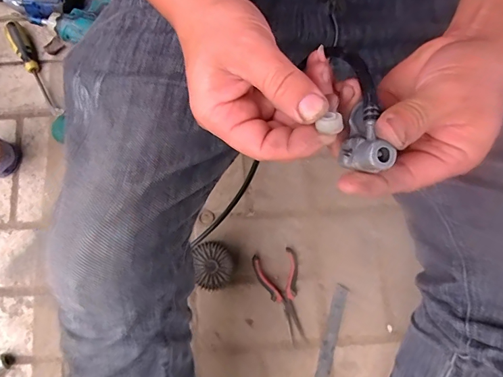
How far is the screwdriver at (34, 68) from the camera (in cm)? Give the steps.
Edge pixels: (9, 21), (58, 111)
Physical span across the line of sight ≈ 18.5 cm
Span in the image = √((58 − 9)² + (111 − 21)²) = 102 px
Focal length ≈ 380 px
Depth = focal length × physical span / span in the image = 380 × 18.5 / 102 = 68.9 cm
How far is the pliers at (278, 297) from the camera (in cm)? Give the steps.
Edge pixels: (285, 248), (305, 338)
Physical span across the line of sight ≈ 14.3 cm
Span in the image = √((305 − 285)² + (338 − 248)²) = 92 px
Depth = focal length × physical span / span in the image = 380 × 14.3 / 92 = 59.1 cm
